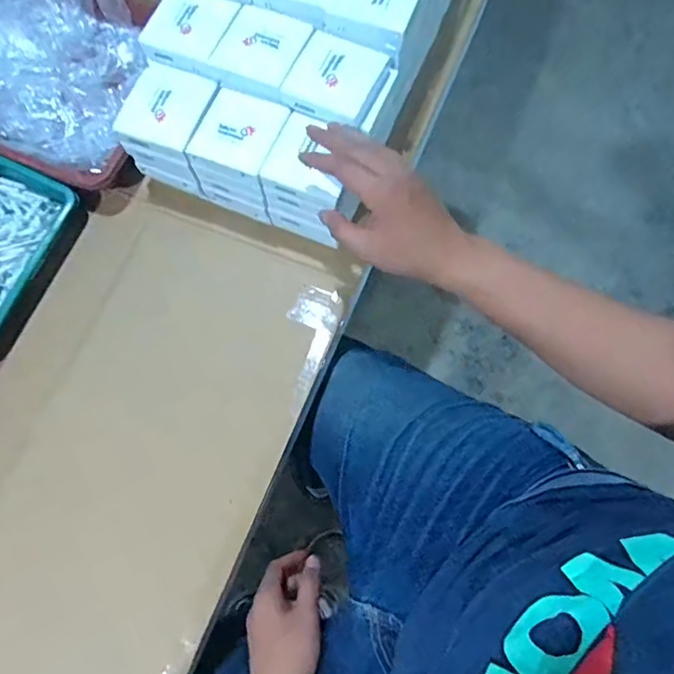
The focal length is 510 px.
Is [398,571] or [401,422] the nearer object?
[398,571]

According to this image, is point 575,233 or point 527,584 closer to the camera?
point 527,584

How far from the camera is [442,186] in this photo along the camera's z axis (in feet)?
5.009

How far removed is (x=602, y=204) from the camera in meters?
1.476

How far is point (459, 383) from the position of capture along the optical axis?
1.316 meters

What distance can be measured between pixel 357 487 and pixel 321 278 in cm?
24.0

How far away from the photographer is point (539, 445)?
19.03 inches

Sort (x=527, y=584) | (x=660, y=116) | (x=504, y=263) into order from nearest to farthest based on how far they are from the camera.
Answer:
(x=527, y=584) → (x=504, y=263) → (x=660, y=116)

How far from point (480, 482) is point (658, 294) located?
4.480 ft

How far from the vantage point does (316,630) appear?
0.471 meters

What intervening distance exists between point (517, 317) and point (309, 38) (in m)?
0.362

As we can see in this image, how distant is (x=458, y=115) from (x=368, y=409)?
1.449 meters

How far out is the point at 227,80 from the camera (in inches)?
21.48

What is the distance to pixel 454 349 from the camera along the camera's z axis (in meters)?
1.309

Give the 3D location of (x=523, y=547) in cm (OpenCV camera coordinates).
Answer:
(14.6, 16.5, 39.5)

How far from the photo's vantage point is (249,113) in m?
0.532

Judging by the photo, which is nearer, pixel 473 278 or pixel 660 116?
pixel 473 278

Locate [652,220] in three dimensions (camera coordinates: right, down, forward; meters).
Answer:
(0.899, -0.333, 1.442)

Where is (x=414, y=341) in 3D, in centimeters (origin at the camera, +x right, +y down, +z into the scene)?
(20.3, 1.1, 132.8)

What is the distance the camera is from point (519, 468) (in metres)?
0.454

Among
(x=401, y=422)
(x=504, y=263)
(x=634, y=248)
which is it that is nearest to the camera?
(x=504, y=263)

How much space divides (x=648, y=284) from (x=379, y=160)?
1381 millimetres

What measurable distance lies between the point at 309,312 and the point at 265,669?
1.191ft
